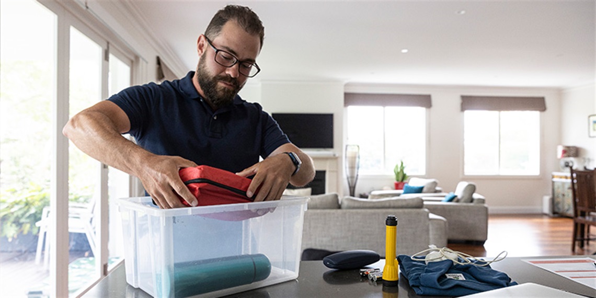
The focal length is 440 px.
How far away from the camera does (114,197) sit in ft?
13.3

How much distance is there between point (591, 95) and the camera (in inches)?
307

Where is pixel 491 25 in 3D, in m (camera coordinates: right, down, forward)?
(1.97, -1.26, 4.48)

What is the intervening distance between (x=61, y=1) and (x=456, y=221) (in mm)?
4626

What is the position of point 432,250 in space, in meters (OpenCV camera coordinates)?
(0.35, 0.27, 1.15)

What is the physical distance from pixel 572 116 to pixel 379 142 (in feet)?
12.0

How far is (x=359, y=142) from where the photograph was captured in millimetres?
8477

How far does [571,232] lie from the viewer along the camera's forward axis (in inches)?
246

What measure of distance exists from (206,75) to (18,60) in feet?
6.10

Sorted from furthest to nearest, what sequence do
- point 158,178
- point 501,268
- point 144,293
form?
point 501,268, point 144,293, point 158,178

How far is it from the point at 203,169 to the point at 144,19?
156 inches

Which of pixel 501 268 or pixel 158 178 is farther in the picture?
pixel 501 268

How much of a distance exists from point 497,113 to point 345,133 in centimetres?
309

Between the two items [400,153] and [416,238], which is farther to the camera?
[400,153]

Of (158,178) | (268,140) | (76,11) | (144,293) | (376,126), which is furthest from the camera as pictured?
(376,126)

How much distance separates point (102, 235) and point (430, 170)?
642cm

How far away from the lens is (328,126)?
7832mm

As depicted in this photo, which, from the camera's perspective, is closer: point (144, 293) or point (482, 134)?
point (144, 293)

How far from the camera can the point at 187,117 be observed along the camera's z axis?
1.31 m

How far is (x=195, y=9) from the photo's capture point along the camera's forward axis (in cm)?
405

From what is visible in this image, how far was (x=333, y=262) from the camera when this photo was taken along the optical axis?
3.74 feet

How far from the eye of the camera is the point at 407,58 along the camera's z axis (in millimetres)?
6031

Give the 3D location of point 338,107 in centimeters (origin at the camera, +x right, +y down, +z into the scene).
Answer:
(73, -75, 792)
